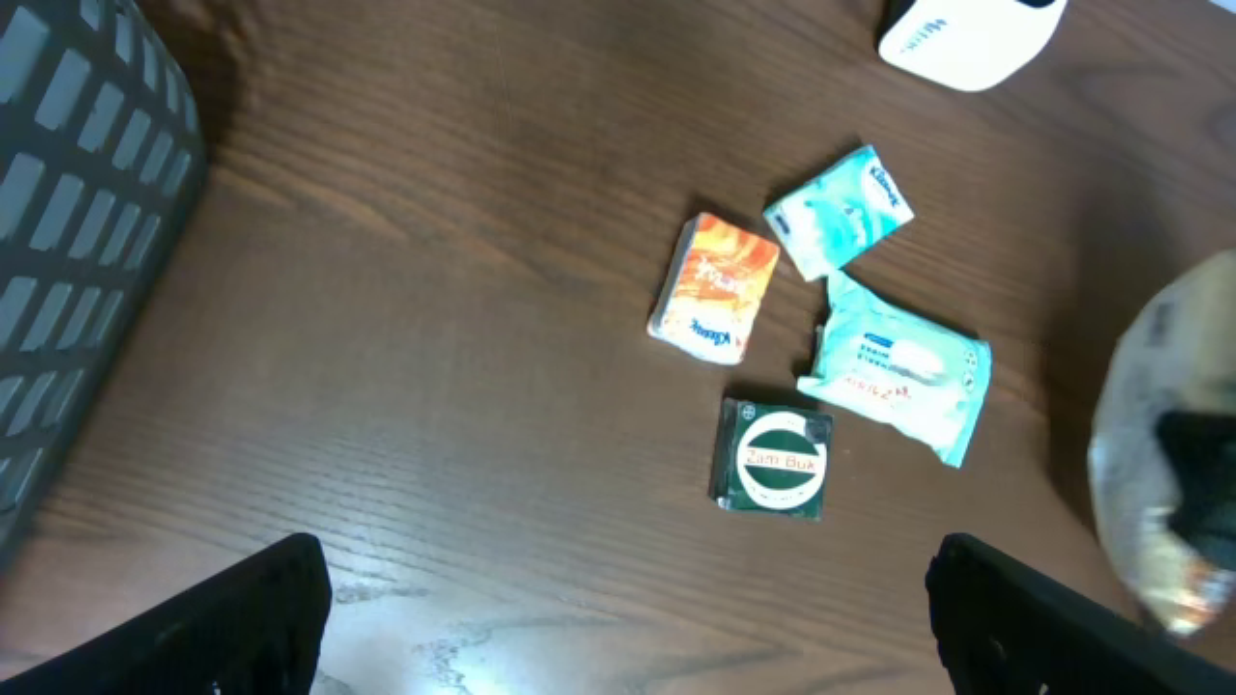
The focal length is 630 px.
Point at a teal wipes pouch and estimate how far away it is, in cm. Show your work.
Location: (902, 369)
Edge pixels: (819, 333), (979, 409)
Size in the image = sqrt((979 - 819)^2 + (409 - 333)^2) = 177 px
Real size: about 11.2 cm
Distance = focal length * real size / size in the image = 630 * 11.2 / 177 = 39.9 cm
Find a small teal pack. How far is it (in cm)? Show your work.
Location: (835, 219)
Edge pixels: (787, 249), (892, 180)
Size in the image = sqrt((892 - 787)^2 + (249 - 180)^2) = 126 px
Real size: about 7.6 cm
Distance = focal length * real size / size in the image = 630 * 7.6 / 126 = 38.0 cm
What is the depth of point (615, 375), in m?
0.36
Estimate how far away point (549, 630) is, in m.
0.35
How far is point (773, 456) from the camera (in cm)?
35.9
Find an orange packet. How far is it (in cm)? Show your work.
Location: (702, 321)
Edge pixels: (690, 353), (737, 228)
Size in the image = sqrt((737 - 690)^2 + (353 - 228)^2) = 134 px
Real size: about 7.5 cm
Distance = focal length * real size / size in the image = 630 * 7.5 / 134 = 35.3 cm
